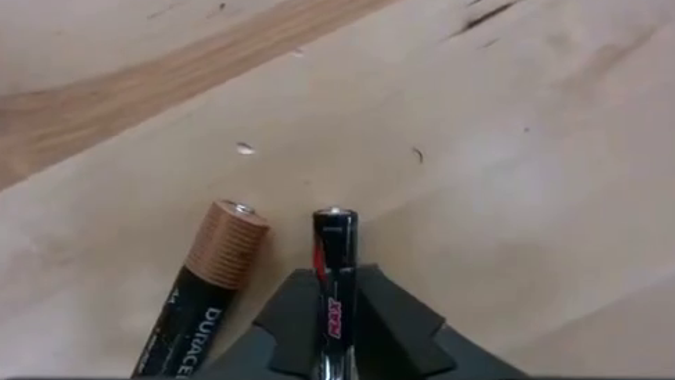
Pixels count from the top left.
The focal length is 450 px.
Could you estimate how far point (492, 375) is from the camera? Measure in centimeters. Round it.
About 6 centimeters.
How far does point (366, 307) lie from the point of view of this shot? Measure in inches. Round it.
The depth is 3 inches.
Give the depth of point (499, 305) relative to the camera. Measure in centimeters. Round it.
That's 9 centimeters.
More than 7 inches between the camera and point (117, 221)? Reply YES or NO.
NO.
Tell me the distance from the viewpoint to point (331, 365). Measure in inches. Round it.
3 inches or so.
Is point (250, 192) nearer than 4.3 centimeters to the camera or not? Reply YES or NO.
NO.
